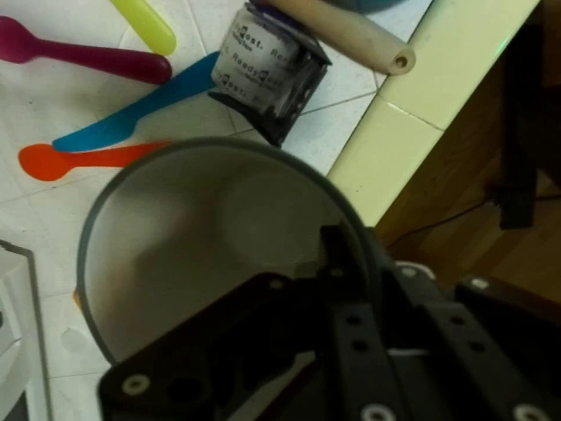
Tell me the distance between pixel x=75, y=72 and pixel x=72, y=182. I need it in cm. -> 9.6 cm.
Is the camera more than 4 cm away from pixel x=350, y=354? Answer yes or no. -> Yes.
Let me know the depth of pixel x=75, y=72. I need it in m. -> 0.325 m.
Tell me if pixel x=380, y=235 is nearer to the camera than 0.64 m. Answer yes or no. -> No.
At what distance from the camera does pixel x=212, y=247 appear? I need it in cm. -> 22.6 cm.
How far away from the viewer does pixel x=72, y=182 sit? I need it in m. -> 0.371 m.
